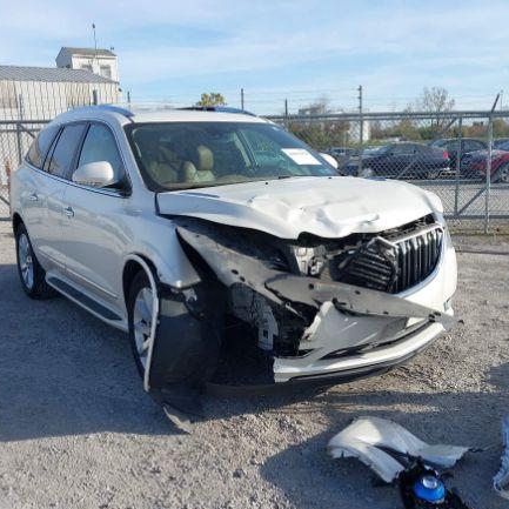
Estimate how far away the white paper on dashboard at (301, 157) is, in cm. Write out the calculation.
Edges: (282, 148), (320, 164)
True size ≈ 34.9 cm
Size in pixels = √((320 - 282)² + (164 - 148)²) = 41 px
Focal length ≈ 670 px
Depth = focal length × true size / size in pixels = 670 × 34.9 / 41 = 570.3 cm
